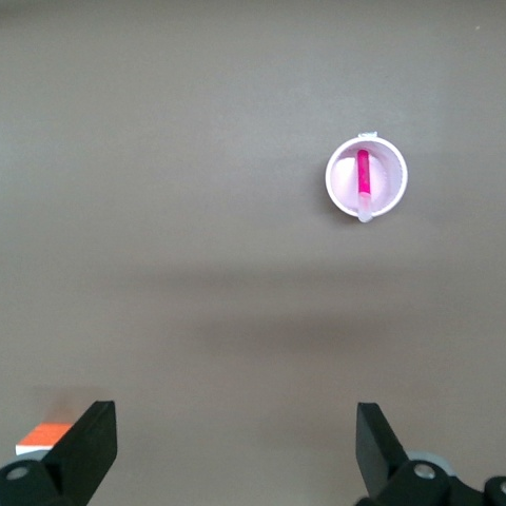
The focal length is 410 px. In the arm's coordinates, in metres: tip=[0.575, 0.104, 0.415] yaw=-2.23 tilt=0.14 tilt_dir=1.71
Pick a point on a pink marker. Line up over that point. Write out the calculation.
Pink marker: at (364, 210)
Where the gripper would land: (285, 246)
Offset right in the image ≈ 0.092 m
Offset up in the image ≈ 0.057 m
Image right, in the arm's axes = (cos(yaw), sin(yaw)) = (cos(-2.23), sin(-2.23)) = (-0.612, -0.790)
Image up, in the arm's axes = (-sin(yaw), cos(yaw)) = (0.790, -0.612)
Move = offset right * image right + offset up * image up = 0.092 * (-0.612, -0.790) + 0.057 * (0.790, -0.612) = (-0.011, -0.108) m
Target = tip + move = (0.575, 0.104) + (-0.011, -0.108) = (0.564, -0.004) m
Length of the move = sqrt((-0.011)^2 + (-0.108)^2) = 0.109 m
Already lined up (within 0.02 m)? 0.109 >= 0.02, so no
